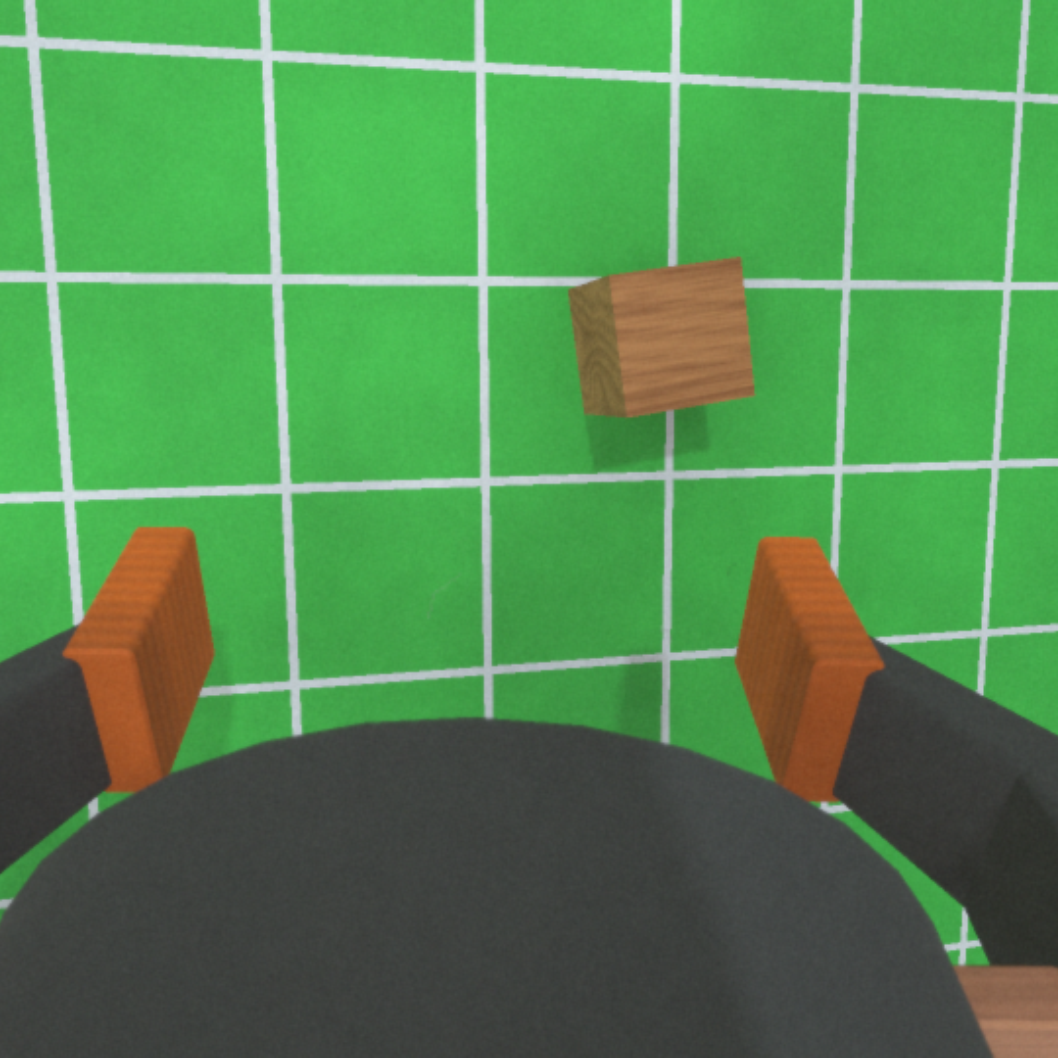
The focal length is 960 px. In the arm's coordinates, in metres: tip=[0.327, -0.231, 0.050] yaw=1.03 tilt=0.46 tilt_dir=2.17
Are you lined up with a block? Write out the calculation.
Block: pixel (663, 339)
Spot straight below the gripper: (420, 537)
Offset right in the picture ≈ 0.042 m
Offset up in the picture ≈ 0.041 m
Picture right, in the arm's axes = (cos(yaw), sin(yaw)) = (cos(1.03), sin(1.03)) = (0.515, 0.857)
Picture up, in the arm's axes = (-sin(yaw), cos(yaw)) = (-0.857, 0.515)
Move = offset right * picture right + offset up * picture up = 0.042 * (0.515, 0.857) + 0.041 * (-0.857, 0.515) = (-0.014, 0.057) m
Target = tip + move = (0.327, -0.231) + (-0.014, 0.057) = (0.313, -0.174) m
Length of the move = sqrt((-0.014)^2 + 0.057^2) = 0.059 m
Lined up (within 0.02 m)? 0.059 >= 0.02, so no
